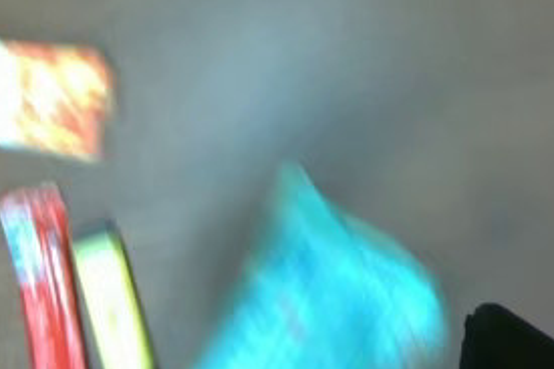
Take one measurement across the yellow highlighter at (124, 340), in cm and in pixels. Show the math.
Real size ≈ 2.7 cm
Edge pixels: (98, 348), (146, 335)
Size in the image = √((146 − 98)² + (348 − 335)²) = 50 px
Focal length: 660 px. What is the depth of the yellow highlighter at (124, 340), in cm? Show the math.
Distance = focal length × real size ÷ size in the image = 660 × 2.7 ÷ 50 = 35.6 cm
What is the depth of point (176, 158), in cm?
36.3
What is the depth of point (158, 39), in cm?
37.3
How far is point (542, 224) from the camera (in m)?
0.348
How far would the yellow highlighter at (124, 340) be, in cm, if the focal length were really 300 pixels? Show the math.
Distance = focal length × real size ÷ size in the image = 300 × 2.7 ÷ 50 = 16.2 cm
